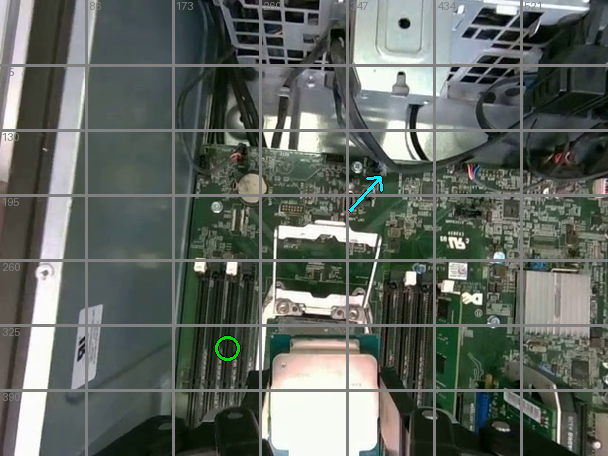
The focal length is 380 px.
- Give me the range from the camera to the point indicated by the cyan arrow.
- The point indicated by the cyan arrow sits about 26.2 centimeters away.
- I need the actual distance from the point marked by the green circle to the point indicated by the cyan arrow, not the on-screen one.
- Close to 15.6 centimeters.
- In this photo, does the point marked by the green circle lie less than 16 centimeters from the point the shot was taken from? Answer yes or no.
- no
